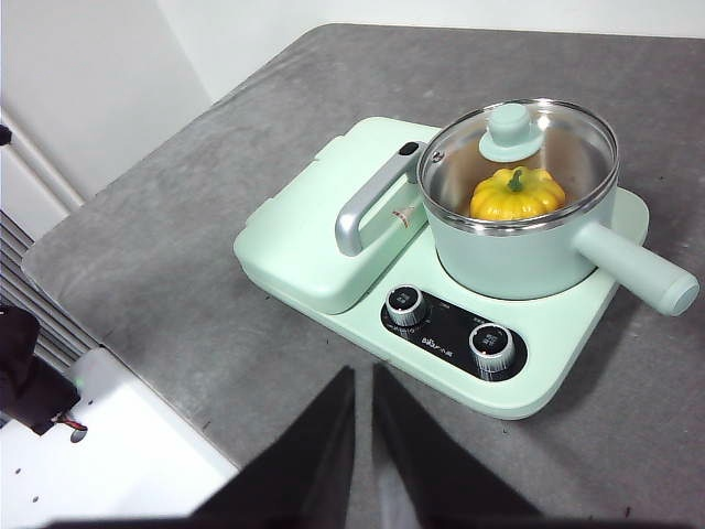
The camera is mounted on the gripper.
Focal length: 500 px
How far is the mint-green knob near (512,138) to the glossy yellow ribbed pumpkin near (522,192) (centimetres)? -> 6.6 cm or so.
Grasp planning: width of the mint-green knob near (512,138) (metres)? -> Around 0.043 m across.
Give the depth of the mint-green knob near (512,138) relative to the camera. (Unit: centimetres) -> That's 37.5 cm.
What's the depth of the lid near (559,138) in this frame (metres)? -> Roughly 0.419 m from the viewpoint.
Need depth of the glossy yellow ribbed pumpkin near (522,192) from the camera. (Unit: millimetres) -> It's 427 mm away.
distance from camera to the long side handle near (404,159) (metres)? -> The long side handle near (404,159) sits about 0.478 m away.
